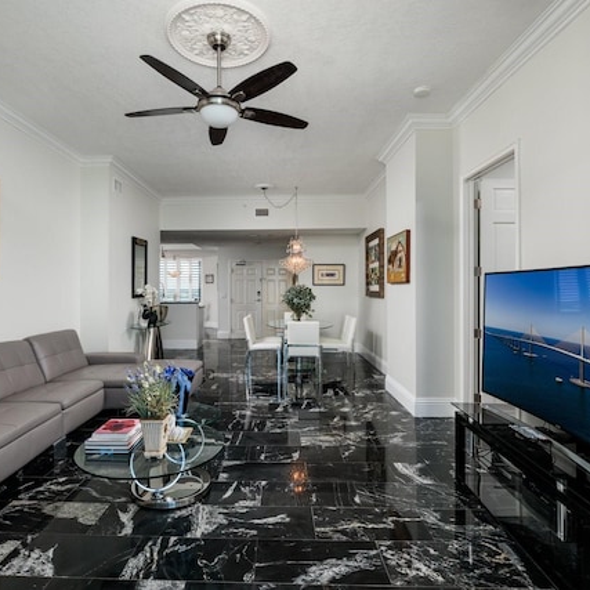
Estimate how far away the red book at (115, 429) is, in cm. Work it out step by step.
Edges: (92, 433), (139, 433)
Physical span ≈ 27.1 cm
Span in pixels = 139 − 92 = 47 px
Focal length ≈ 390 px
Distance from the camera = focal length × physical span ÷ span in pixels = 390 × 27.1 ÷ 47 = 224.9 cm
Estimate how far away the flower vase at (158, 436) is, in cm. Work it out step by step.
Edges: (158, 419), (158, 458)
Physical span ≈ 21.0 cm
Span in pixels = 458 − 419 = 39 px
Distance from the camera = focal length × physical span ÷ span in pixels = 390 × 21.0 ÷ 39 = 210.0 cm
